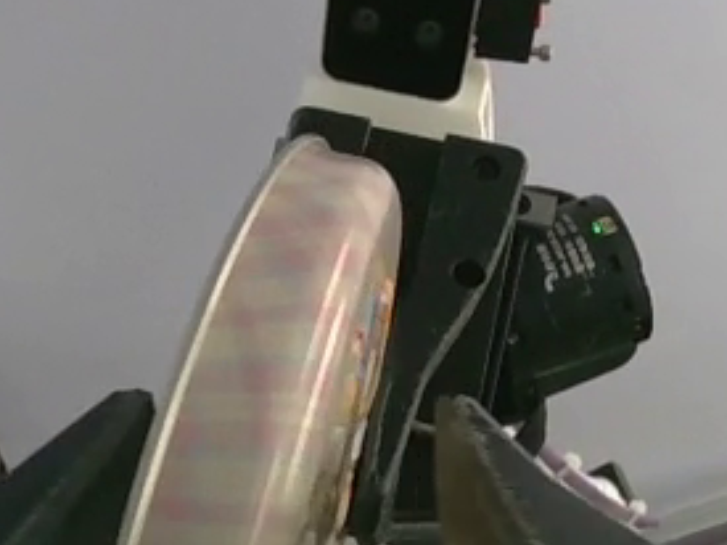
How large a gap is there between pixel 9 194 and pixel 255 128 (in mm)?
189

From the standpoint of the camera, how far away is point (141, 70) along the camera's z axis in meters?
0.74

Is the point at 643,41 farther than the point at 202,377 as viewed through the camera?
Yes

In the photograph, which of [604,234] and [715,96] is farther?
[715,96]

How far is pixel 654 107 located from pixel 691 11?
7.4 cm

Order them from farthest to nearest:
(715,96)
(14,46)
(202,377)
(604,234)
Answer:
(715,96) → (14,46) → (604,234) → (202,377)

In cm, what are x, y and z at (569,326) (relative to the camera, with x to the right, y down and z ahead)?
(7.0, 1.8, 35.3)

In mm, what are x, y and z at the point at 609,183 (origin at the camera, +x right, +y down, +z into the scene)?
(188, -69, 791)

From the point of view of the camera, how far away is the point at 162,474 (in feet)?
0.34

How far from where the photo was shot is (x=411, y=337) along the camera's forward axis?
9.09 inches

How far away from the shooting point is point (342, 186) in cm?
12.9

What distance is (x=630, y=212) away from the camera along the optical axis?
80.1cm

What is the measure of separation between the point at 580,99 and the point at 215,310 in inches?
27.18

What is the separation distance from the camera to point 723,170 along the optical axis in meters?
0.80

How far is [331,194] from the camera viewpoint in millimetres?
127

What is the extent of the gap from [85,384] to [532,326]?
55.4 cm

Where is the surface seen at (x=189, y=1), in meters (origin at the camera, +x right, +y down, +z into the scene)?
(-0.125, -0.194, 0.728)

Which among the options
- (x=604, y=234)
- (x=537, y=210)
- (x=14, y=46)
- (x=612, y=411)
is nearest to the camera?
(x=537, y=210)

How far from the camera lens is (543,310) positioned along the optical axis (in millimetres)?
349

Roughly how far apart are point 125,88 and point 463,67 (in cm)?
49.9

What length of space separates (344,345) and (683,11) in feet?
2.32

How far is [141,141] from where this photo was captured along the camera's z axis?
0.76 meters

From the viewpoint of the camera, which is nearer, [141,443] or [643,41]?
[141,443]
